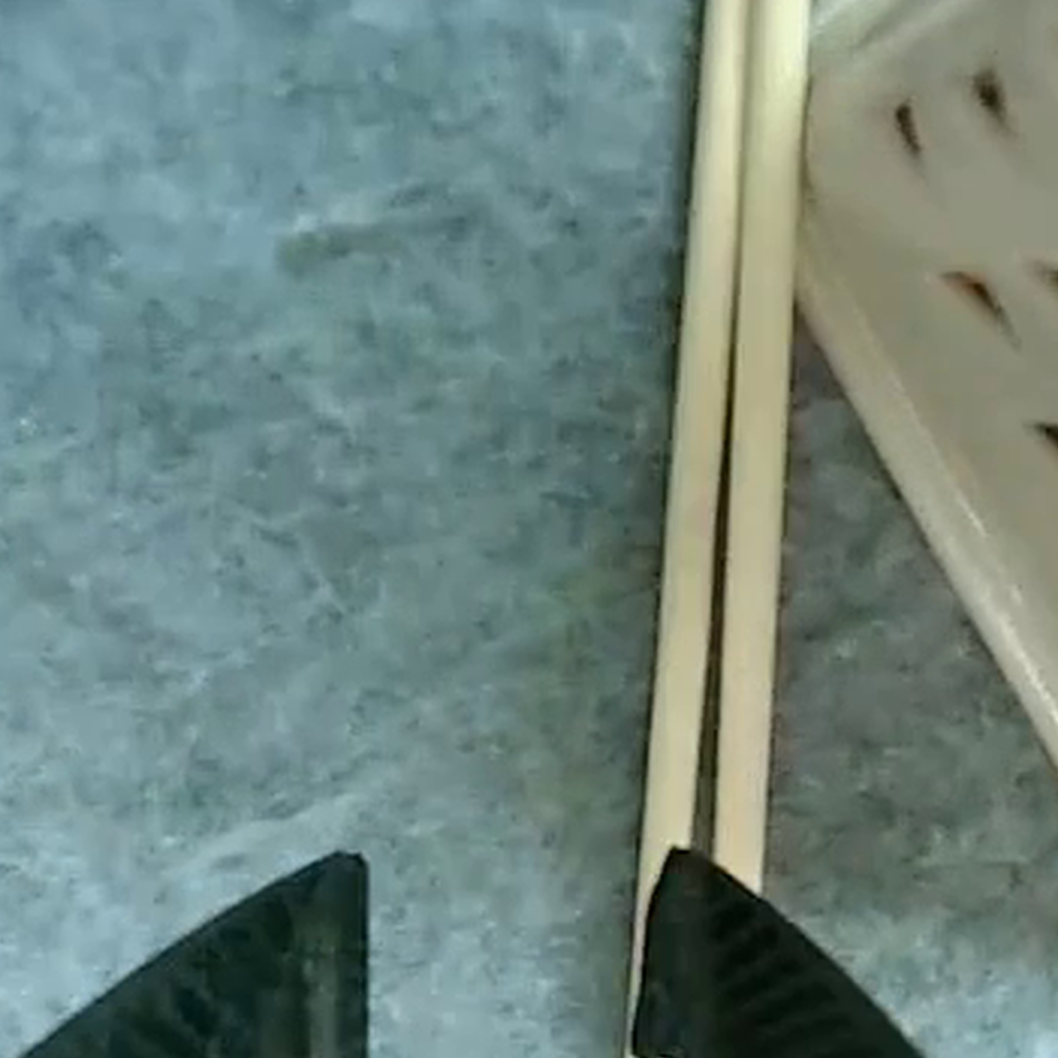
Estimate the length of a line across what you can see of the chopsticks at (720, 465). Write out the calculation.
Physical size ≈ 1.3 cm
Edges: (670, 462), (785, 469)
Size in the image = √((785 − 670)² + (469 − 462)²) = 115 px
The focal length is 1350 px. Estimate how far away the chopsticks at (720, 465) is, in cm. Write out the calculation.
Distance = focal length × physical size ÷ size in the image = 1350 × 1.3 ÷ 115 = 15.3 cm
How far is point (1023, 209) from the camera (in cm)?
10.8
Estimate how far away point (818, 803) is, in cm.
16.3
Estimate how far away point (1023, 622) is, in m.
0.157
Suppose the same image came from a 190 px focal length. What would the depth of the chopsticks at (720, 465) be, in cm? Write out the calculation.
Distance = focal length × physical size ÷ size in the image = 190 × 1.3 ÷ 115 = 2.1 cm
